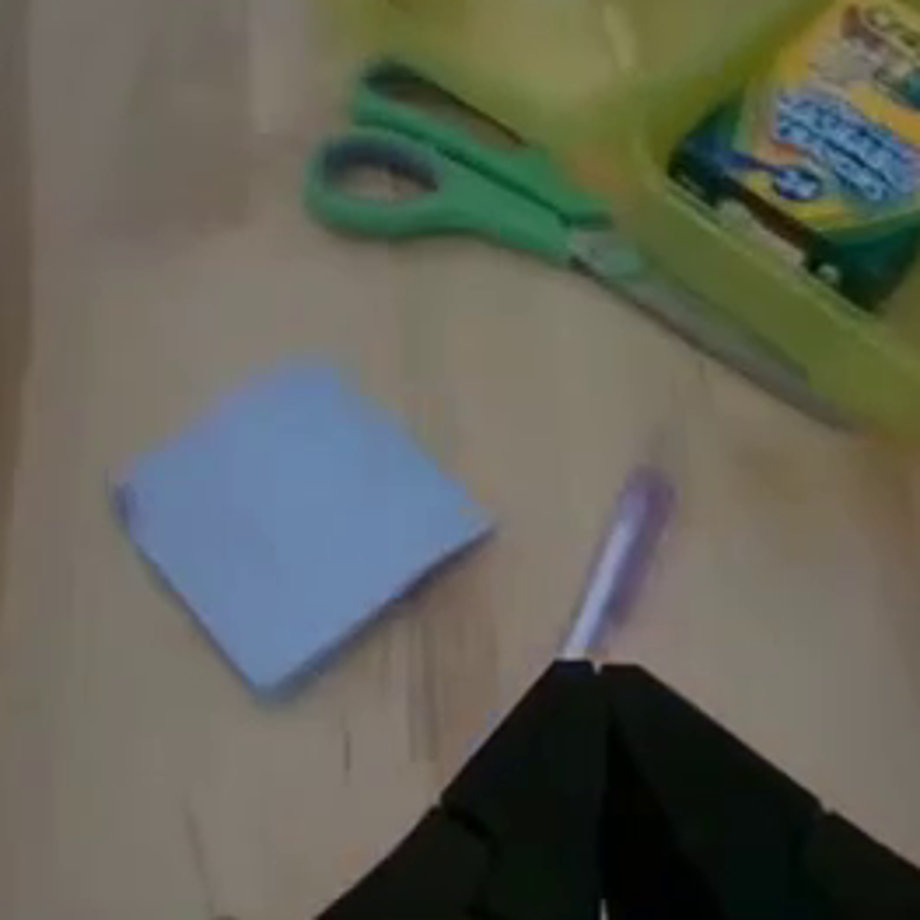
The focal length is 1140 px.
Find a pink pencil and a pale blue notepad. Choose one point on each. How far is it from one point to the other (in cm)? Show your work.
Pink pencil: pixel (613, 557), depth ~ 30.1 cm
Pale blue notepad: pixel (299, 522), depth ~ 29.8 cm
Difference across the image ~ 8.3 cm
Depth difference = 30.1 - 29.8 = 0.3 cm
Total distance = sqrt(difference across the image**2 + depth difference**2) = sqrt(8.3**2 + 0.3**2) = 8.3 cm
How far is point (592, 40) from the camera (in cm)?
39.6
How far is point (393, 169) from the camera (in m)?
0.369
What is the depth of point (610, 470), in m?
0.316
